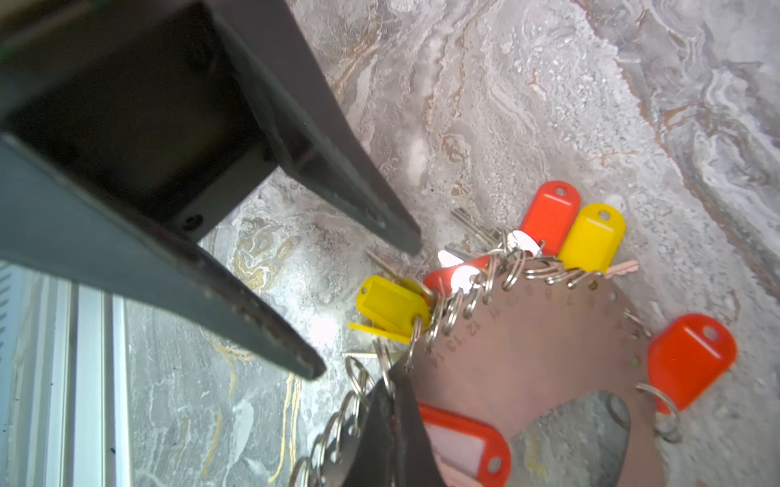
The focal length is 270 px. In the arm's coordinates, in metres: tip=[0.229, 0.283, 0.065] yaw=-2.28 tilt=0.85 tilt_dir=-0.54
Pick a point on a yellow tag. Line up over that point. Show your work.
Yellow tag: at (589, 249)
Going straight down, the gripper lands at: (408, 378)
Gap right in the picture ≈ 0.093 m
Gap up in the picture ≈ 0.056 m
Picture right, in the arm's axes = (cos(yaw), sin(yaw)) = (cos(-2.28), sin(-2.28)) = (-0.651, -0.759)
Picture up, in the arm's axes = (-sin(yaw), cos(yaw)) = (0.759, -0.651)
Move = gap right × picture right + gap up × picture up = 0.093 × (-0.651, -0.759) + 0.056 × (0.759, -0.651) = (-0.018, -0.107) m
Goal = tip + move = (0.229, 0.283) + (-0.018, -0.107) = (0.211, 0.176) m
Distance to move = √((-0.018)² + (-0.107)²) = 0.109 m
Lined up before moving (within 0.02 m)? 0.109 ≥ 0.02, so no
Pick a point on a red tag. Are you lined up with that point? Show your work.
Red tag: at (553, 208)
Going straight down, the gripper lands at: (408, 378)
Gap right in the picture ≈ 0.081 m
Gap up in the picture ≈ 0.077 m
Picture right, in the arm's axes = (cos(yaw), sin(yaw)) = (cos(-2.28), sin(-2.28)) = (-0.651, -0.759)
Picture up, in the arm's axes = (-sin(yaw), cos(yaw)) = (0.759, -0.651)
Move = gap right × picture right + gap up × picture up = 0.081 × (-0.651, -0.759) + 0.077 × (0.759, -0.651) = (0.006, -0.112) m
Goal = tip + move = (0.229, 0.283) + (0.006, -0.112) = (0.235, 0.171) m
Distance to move = √(0.006² + (-0.112)²) = 0.112 m
Lined up (within 0.02 m)? 0.112 ≥ 0.02, so no
